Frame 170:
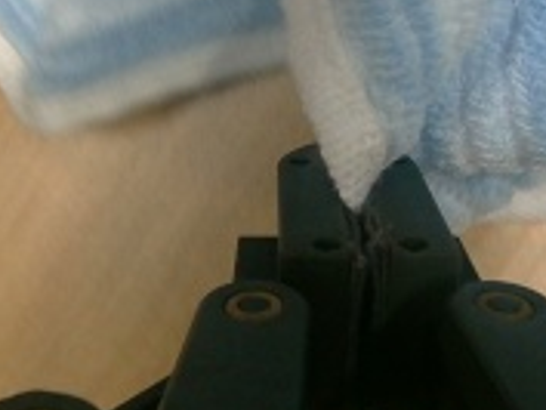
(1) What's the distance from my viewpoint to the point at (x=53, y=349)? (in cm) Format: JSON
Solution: {"result_cm": 15.1}
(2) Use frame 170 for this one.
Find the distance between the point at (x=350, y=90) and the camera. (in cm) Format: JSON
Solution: {"result_cm": 10.0}
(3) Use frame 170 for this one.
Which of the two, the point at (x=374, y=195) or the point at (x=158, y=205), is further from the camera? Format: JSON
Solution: {"result": "point at (x=158, y=205)"}
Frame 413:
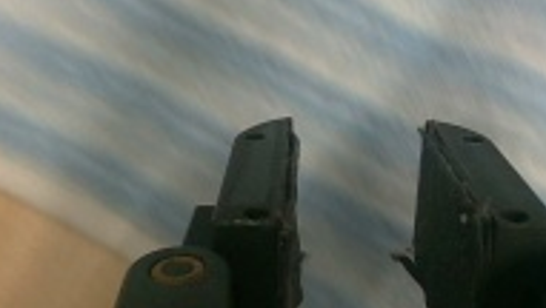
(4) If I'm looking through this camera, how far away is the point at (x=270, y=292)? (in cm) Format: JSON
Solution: {"result_cm": 7.7}
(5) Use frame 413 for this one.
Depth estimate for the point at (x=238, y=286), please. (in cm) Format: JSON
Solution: {"result_cm": 7.8}
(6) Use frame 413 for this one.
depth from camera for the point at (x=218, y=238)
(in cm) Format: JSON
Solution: {"result_cm": 7.7}
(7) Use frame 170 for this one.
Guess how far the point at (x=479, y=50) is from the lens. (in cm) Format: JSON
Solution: {"result_cm": 10.3}
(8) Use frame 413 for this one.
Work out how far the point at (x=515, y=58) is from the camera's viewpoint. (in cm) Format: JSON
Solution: {"result_cm": 13.4}
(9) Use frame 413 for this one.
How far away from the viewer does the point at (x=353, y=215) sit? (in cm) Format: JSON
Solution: {"result_cm": 13.8}
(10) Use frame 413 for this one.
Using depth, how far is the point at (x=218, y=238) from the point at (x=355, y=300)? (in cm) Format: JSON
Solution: {"result_cm": 7.0}
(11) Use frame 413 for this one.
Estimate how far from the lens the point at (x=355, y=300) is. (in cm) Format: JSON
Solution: {"result_cm": 13.8}
